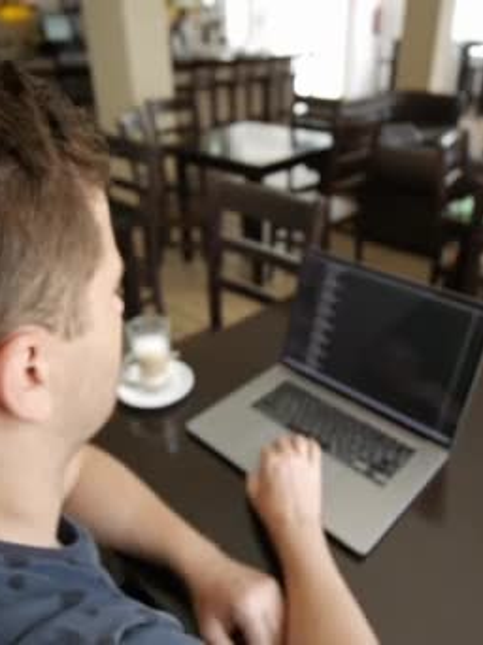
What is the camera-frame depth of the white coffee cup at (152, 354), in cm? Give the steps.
Edges: (149, 314), (150, 387)
Actual span across the view ≈ 13.6 cm
Span in the image = sqrt((150 - 149)^2 + (387 - 314)^2) = 73 px
Focal length ≈ 520 px
Distance = focal length * actual span / span in the image = 520 * 13.6 / 73 = 96.9 cm
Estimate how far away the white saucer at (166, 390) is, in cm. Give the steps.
Edges: (118, 401), (195, 374)
Actual span across the view ≈ 14.6 cm
Span in the image = sqrt((195 - 118)^2 + (401 - 374)^2) = 82 px
Distance = focal length * actual span / span in the image = 520 * 14.6 / 82 = 92.6 cm
